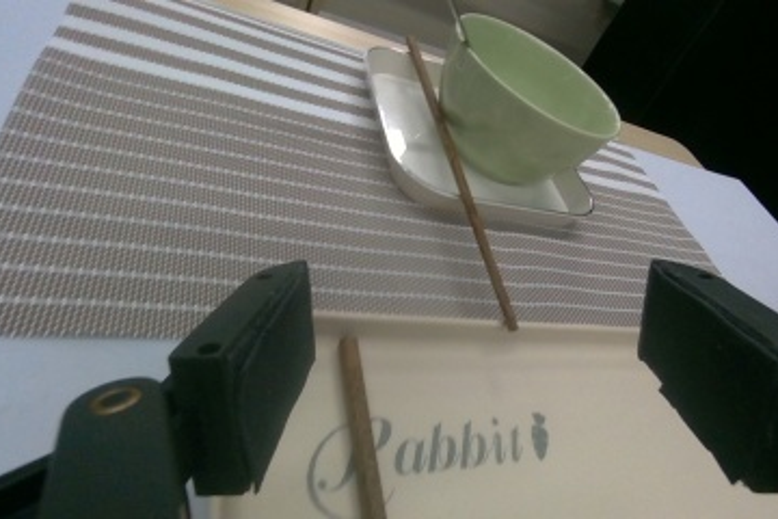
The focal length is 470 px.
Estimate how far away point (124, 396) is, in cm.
6.4
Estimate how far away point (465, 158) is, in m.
0.304
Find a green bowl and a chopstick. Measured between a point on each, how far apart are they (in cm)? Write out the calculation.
Green bowl: at (532, 115), depth ≈ 25.0 cm
Chopstick: at (474, 219), depth ≈ 24.2 cm
Gap in the image plane ≈ 6.5 cm
Depth gap = 25.0 − 24.2 = 0.8 cm
Straight-line distance = √(gap in the image plane² + depth gap²) = √(6.5² + 0.8²) = 6.5 cm
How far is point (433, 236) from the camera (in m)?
0.254
